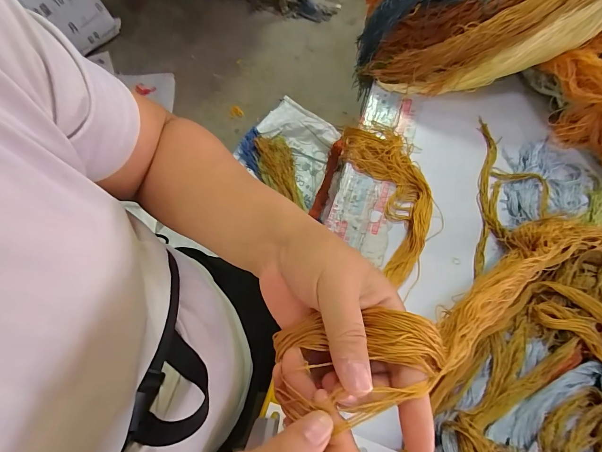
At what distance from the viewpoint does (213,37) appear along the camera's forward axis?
1384 millimetres

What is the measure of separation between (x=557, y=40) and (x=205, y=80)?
124.0cm

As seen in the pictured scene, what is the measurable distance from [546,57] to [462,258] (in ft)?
0.99

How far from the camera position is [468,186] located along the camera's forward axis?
1.419 ft

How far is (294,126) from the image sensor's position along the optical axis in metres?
1.18

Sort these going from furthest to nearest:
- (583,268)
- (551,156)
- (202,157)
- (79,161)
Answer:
(551,156) → (583,268) → (202,157) → (79,161)

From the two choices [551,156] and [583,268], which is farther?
[551,156]

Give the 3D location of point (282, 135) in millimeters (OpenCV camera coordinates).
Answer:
(-68, -335, 1172)

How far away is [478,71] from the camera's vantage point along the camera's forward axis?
44.0 cm

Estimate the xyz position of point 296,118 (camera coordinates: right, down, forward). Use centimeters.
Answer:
(-1.5, -40.8, 119.6)

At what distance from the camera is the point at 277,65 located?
1.33 m

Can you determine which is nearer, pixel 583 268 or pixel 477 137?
pixel 583 268

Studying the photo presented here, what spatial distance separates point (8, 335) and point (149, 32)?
1.67 metres

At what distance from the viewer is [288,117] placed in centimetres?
120.0

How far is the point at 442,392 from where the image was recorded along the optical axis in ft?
1.07

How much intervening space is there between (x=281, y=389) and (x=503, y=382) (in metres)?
0.28

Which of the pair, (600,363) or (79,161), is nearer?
(79,161)

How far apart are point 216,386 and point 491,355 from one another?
0.29 metres

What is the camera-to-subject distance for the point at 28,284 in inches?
6.39

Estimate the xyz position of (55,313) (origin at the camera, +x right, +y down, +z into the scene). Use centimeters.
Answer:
(-13.7, 4.9, 17.6)

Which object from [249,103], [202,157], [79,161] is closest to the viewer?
[79,161]

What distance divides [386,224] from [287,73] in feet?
3.64

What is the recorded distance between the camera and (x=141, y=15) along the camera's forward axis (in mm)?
1418
